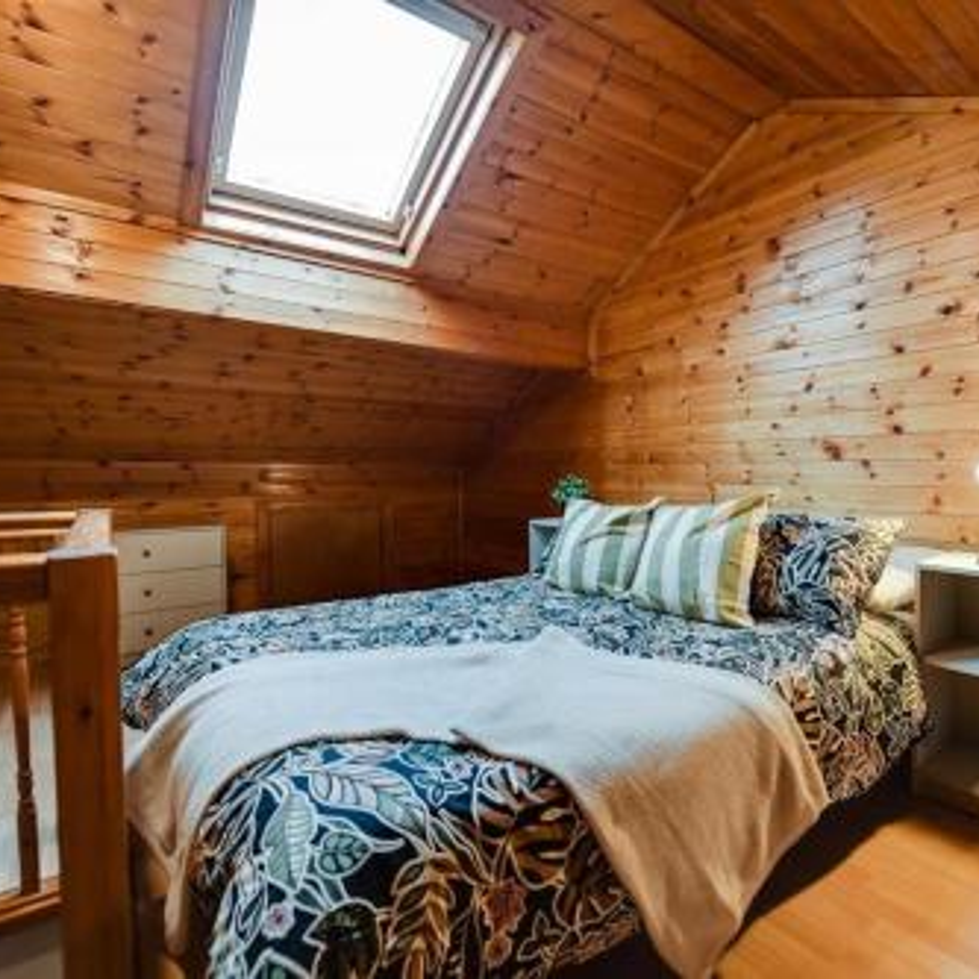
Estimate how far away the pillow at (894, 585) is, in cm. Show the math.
Endpoints: (891, 564), (891, 612)
True size ≈ 15.6 cm
Size in pixels = 612 - 564 = 48 px
Focal length ≈ 660 px
Distance = focal length · true size / size in pixels = 660 · 15.6 / 48 = 214.5 cm
